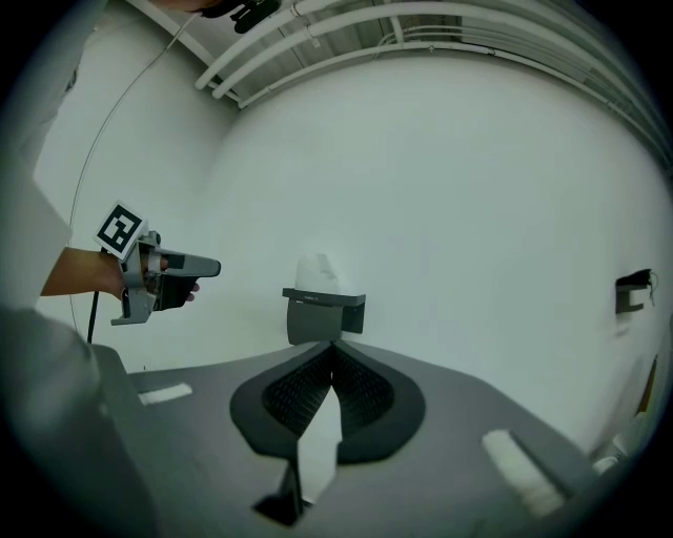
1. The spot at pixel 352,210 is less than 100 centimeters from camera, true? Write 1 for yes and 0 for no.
1
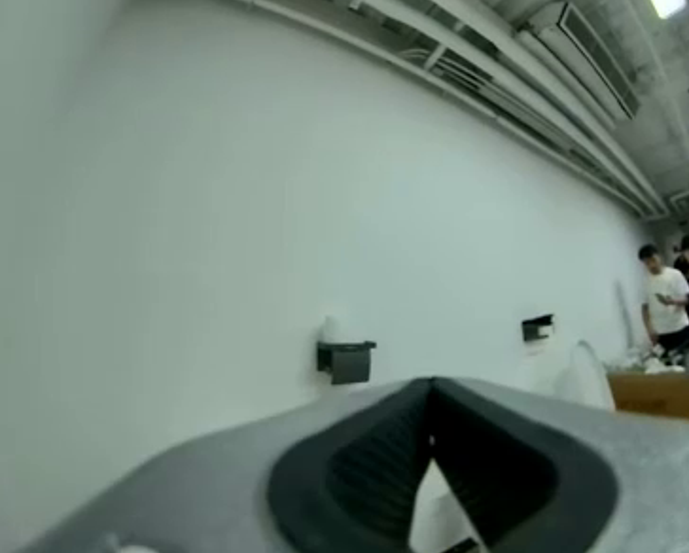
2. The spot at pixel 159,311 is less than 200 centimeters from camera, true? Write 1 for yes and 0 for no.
1
